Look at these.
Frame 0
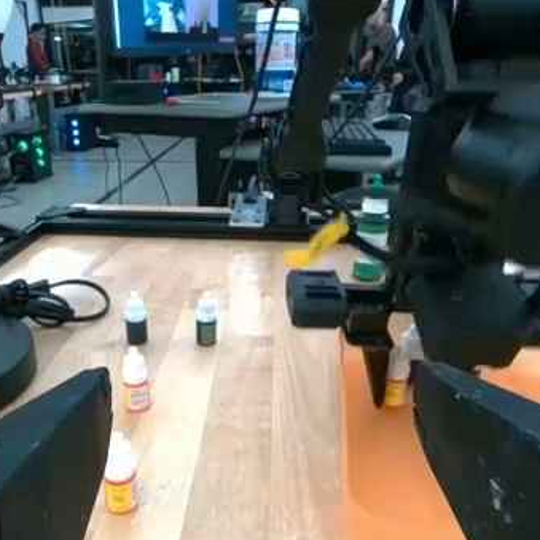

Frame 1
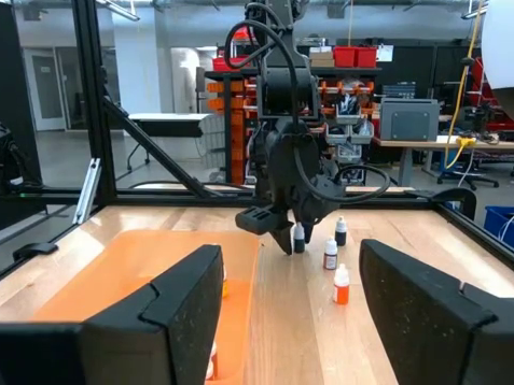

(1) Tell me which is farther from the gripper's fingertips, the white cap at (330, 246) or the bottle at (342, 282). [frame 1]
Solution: The white cap
